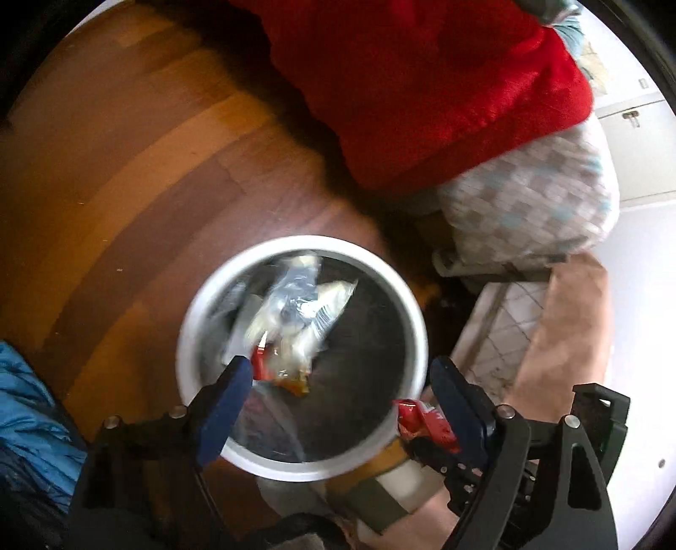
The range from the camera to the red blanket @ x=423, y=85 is 28 centimeters.
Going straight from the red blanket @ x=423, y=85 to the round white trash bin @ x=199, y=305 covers 39 centimeters.
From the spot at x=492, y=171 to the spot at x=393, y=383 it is 35 centimeters.
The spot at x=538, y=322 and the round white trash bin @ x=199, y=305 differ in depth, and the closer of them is the round white trash bin @ x=199, y=305.
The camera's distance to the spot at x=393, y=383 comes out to 29 centimeters.
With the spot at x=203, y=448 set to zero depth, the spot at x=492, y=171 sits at 26 centimeters.
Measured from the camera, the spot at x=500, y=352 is 38 centimeters away.
